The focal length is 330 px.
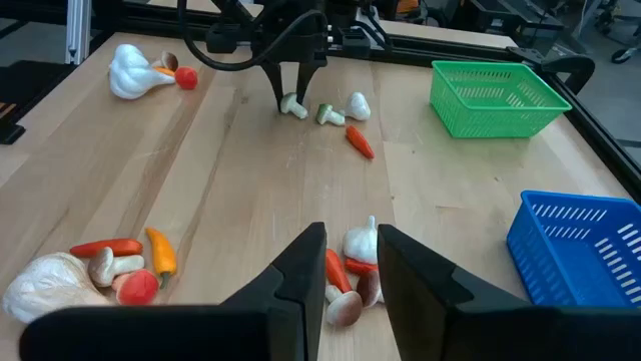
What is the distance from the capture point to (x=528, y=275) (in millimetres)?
284

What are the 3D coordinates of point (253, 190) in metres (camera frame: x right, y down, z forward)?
(-0.068, 0.008, 0.331)

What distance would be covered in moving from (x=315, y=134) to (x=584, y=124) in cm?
39.5

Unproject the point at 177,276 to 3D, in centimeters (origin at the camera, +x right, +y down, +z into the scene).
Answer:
(-11.6, 7.6, 26.2)

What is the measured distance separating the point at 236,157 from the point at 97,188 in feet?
0.45

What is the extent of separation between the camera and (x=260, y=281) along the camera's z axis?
0.220ft

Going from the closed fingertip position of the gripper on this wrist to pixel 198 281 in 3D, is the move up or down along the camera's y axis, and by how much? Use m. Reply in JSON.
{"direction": "down", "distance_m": 0.061}

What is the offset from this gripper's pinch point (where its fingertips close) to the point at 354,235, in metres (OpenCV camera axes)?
(0.019, 0.028, 0.176)

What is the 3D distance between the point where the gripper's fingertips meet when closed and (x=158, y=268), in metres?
0.20

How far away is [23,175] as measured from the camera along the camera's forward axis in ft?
1.02

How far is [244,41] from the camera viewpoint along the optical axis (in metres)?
0.35

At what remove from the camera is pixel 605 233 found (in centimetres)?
31.1

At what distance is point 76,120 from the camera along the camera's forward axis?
37.2cm

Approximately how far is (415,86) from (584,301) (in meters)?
0.35

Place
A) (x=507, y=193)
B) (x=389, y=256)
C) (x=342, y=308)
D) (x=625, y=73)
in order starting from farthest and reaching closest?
(x=625, y=73), (x=507, y=193), (x=342, y=308), (x=389, y=256)

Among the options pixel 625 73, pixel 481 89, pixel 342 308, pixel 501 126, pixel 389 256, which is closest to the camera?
pixel 389 256

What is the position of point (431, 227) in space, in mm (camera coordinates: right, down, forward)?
(110, 45, 324)

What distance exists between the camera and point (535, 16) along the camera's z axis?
1.88 meters

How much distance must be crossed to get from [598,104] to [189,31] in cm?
284.3

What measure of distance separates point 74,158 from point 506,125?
50.1cm

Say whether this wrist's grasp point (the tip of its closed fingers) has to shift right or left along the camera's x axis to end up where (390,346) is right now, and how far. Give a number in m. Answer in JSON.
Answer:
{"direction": "right", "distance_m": 0.042}

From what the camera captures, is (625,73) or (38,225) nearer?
(38,225)

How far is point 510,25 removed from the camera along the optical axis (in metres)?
1.86

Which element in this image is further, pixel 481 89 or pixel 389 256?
pixel 481 89

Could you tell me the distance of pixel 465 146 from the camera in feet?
1.38

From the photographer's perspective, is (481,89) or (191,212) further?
(481,89)

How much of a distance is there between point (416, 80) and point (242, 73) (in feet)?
0.89
